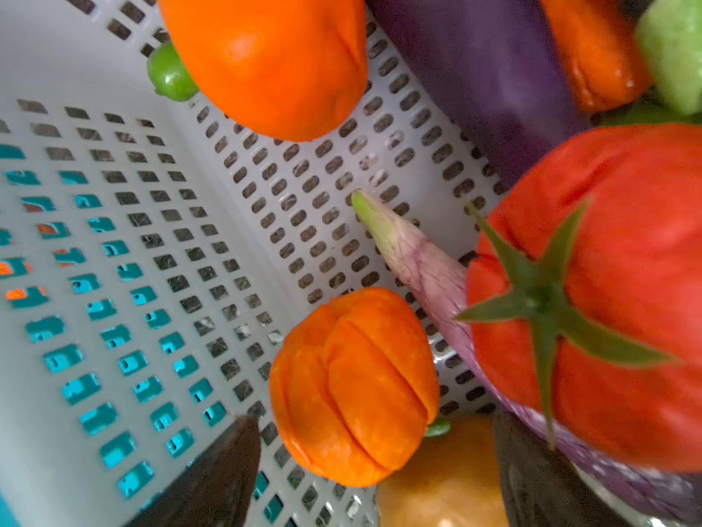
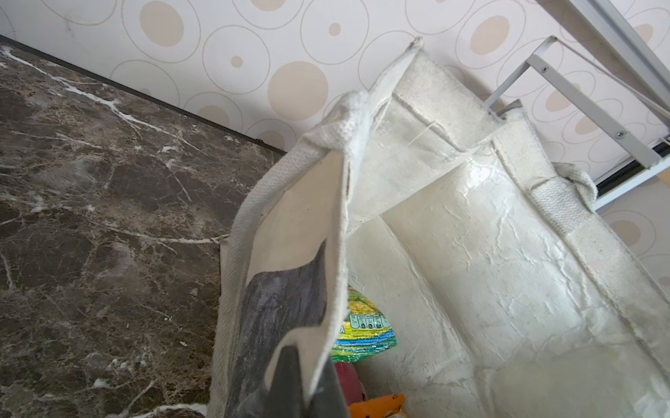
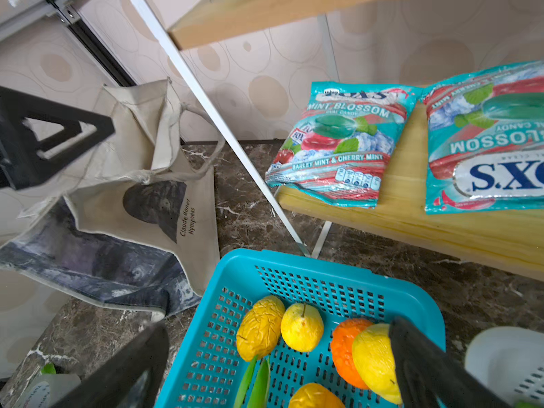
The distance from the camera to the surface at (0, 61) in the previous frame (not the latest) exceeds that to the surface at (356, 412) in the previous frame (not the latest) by 71 mm.
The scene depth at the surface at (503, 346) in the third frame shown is 172 mm.
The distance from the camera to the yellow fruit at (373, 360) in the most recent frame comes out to 197 mm.
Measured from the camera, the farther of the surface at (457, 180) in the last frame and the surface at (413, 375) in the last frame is the surface at (457, 180) in the last frame.
